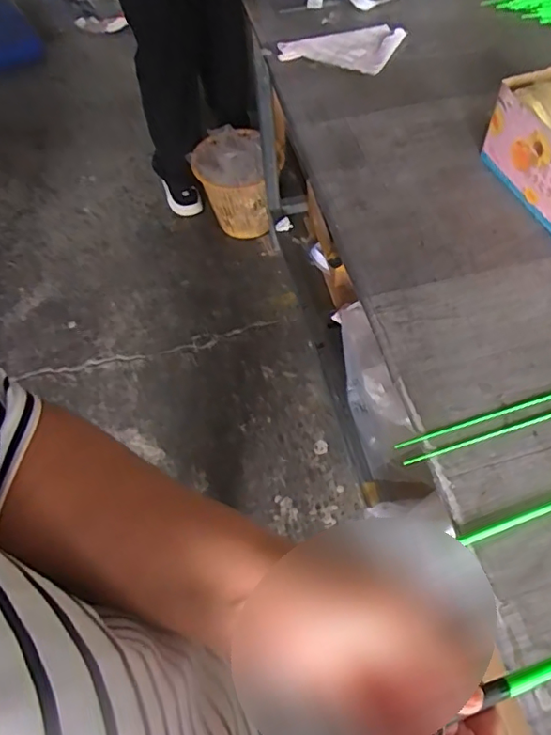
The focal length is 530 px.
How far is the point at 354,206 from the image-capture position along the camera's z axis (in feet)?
2.476

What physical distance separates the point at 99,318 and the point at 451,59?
1223mm

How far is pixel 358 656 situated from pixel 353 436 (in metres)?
1.015

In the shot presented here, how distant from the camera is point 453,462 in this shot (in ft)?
1.806

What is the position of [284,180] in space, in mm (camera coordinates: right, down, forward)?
(43, -693, 1966)

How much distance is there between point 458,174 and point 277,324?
89.7cm

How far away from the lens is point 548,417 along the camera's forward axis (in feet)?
1.870

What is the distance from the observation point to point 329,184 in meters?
0.781

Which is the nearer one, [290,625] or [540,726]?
[290,625]

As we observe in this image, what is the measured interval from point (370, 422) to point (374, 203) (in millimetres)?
642

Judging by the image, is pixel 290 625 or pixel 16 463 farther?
pixel 16 463

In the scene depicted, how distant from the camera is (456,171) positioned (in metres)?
0.784

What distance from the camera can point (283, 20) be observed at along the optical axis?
103.6cm

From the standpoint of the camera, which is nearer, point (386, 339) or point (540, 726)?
point (540, 726)

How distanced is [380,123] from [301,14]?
1.200 feet

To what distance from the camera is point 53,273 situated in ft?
5.931

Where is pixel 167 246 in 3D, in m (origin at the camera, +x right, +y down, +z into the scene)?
(-0.362, -0.417, 1.862)

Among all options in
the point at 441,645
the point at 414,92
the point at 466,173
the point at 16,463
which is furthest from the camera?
the point at 414,92

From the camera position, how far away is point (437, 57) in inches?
37.14

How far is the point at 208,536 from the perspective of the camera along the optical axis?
0.904ft

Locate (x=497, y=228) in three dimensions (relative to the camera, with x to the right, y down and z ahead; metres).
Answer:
(0.316, -0.196, 0.722)

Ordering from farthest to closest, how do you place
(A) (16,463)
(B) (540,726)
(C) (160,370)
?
(C) (160,370), (B) (540,726), (A) (16,463)

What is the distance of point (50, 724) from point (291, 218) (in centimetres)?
159.1
